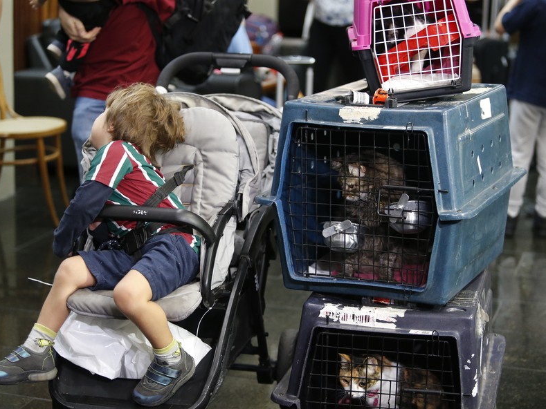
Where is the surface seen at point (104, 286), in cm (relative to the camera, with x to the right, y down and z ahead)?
(-48, 24, 232)

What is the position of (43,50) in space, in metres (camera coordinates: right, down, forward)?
(-1.80, -1.20, 6.32)

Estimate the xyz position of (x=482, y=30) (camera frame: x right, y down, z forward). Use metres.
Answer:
(1.99, -1.66, 7.70)

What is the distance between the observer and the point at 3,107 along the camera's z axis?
16.8 feet

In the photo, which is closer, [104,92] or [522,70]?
[104,92]

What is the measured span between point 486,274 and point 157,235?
1.11 metres

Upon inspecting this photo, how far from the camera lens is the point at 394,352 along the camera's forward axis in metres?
2.33

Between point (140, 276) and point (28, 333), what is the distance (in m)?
1.44

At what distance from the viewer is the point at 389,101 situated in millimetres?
2200

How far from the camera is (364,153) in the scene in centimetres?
238

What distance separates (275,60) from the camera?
2943 mm

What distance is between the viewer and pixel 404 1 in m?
2.33

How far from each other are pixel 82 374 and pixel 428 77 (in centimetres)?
133

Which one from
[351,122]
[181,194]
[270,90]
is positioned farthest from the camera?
[270,90]

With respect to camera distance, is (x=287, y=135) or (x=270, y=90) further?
(x=270, y=90)

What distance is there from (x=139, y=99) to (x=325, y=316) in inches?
34.2

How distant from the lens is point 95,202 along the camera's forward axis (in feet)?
7.44

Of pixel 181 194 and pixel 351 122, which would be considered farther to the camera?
pixel 181 194

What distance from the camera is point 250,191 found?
8.76 feet

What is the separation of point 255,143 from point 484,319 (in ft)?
3.15

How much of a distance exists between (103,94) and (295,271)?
56.6 inches

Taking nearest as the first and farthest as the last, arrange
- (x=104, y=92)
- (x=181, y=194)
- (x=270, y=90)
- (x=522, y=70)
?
(x=181, y=194) < (x=104, y=92) < (x=522, y=70) < (x=270, y=90)

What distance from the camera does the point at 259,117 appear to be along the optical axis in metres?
2.87
